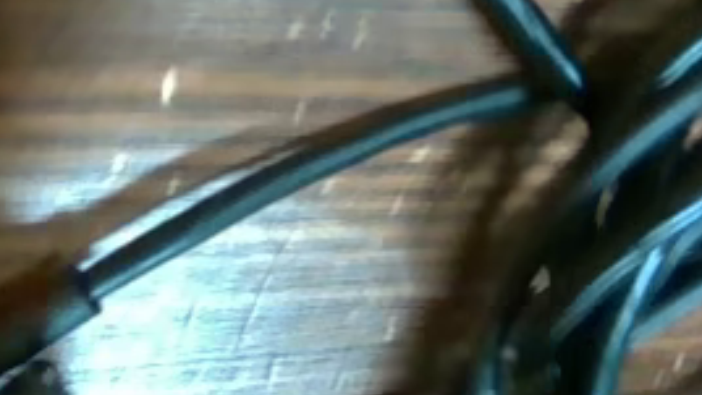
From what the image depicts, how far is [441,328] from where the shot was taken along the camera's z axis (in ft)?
0.399

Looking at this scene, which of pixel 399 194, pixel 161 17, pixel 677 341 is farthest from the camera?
pixel 677 341

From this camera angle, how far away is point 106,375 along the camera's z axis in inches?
4.19

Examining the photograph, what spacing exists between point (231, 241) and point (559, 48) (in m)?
0.045

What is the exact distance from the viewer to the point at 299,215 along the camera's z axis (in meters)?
0.104

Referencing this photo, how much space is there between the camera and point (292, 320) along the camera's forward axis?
0.367 ft

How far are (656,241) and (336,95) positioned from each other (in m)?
0.041

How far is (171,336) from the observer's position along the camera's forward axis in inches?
4.20

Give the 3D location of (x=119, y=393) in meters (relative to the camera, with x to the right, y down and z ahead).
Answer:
(-0.029, 0.025, 0.108)

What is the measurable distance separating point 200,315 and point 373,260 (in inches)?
0.91

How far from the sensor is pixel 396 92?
10.0cm

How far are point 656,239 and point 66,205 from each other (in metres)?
0.068

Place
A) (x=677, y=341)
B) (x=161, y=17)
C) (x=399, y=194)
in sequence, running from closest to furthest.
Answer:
(x=161, y=17) < (x=399, y=194) < (x=677, y=341)

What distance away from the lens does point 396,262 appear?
0.372 ft

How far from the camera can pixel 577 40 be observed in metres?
0.106

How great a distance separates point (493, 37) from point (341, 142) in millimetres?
22

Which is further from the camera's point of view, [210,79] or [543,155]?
[543,155]

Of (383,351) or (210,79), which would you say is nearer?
(210,79)

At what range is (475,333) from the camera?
12.4cm

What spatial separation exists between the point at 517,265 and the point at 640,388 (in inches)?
1.87

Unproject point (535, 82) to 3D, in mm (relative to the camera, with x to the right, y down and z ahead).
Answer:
(22, -14, 105)

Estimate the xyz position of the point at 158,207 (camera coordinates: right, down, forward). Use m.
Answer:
(-0.022, 0.001, 0.097)

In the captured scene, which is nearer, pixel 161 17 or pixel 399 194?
pixel 161 17
